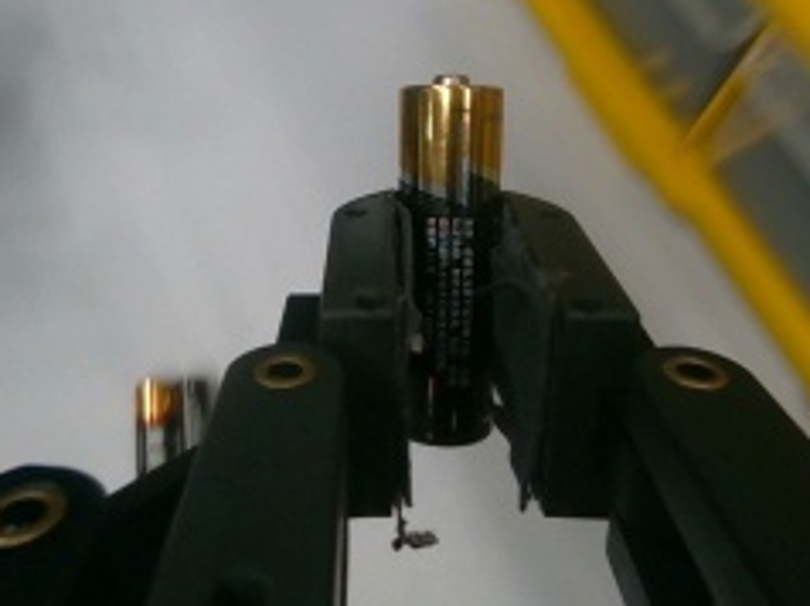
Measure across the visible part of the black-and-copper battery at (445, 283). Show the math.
True size ≈ 4.7 cm
Endpoints: (440, 444), (453, 77)
Size in pixels = √((453 - 440)² + (444 - 77)²) = 367 px
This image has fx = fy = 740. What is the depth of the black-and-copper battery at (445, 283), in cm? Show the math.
Depth = focal length · true size / size in pixels = 740 · 4.7 / 367 = 9.5 cm
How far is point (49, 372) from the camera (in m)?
0.29
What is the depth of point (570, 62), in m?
0.32
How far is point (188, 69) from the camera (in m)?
0.34
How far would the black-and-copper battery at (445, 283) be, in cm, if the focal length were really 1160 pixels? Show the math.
Depth = focal length · true size / size in pixels = 1160 · 4.7 / 367 = 14.9 cm
